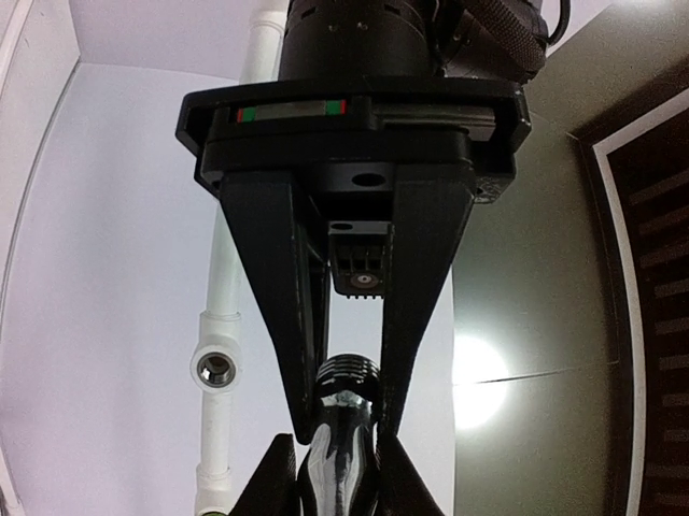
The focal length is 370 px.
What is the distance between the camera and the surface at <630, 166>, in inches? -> Estimated at 50.0 inches.
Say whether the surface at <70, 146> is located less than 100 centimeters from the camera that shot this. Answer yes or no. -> yes
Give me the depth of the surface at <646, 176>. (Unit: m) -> Roughly 1.202 meters from the viewpoint.
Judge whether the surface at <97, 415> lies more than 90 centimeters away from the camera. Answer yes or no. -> no
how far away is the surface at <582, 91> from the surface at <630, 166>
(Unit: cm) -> Estimated: 45.3 centimeters.
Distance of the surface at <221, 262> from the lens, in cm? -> Estimated at 25.8 centimeters.
